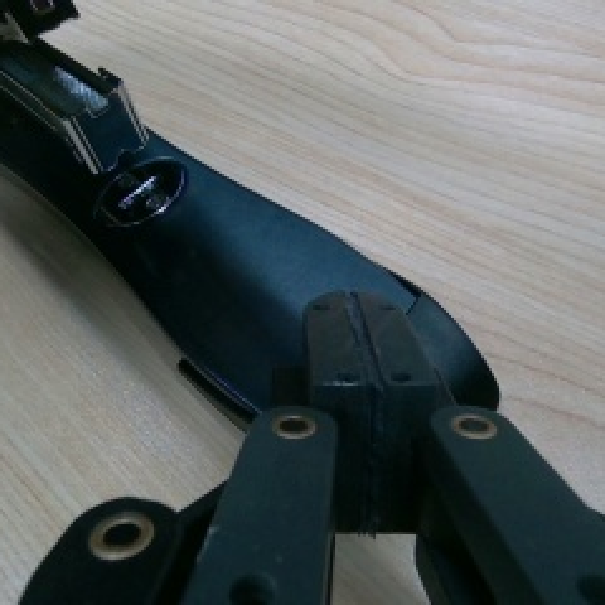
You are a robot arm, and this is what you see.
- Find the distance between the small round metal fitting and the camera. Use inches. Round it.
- Estimated at 6 in.
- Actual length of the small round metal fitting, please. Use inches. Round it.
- It comes to about 1 in.
